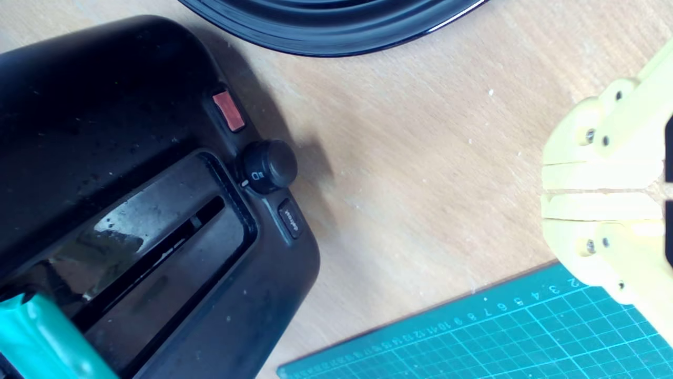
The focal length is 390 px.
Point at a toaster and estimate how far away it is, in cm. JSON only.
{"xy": [105, 105], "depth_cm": 19.8}
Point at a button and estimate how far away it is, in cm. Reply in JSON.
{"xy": [289, 217], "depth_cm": 29.0}
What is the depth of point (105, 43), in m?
0.21
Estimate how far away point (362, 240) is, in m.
0.34
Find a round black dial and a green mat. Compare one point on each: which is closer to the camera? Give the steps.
Round black dial: pixel (269, 166), depth ≈ 25.6 cm
Green mat: pixel (473, 337), depth ≈ 34.3 cm
Compare the depths: 25.6 < 34.3
Answer: round black dial
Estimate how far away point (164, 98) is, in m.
0.23
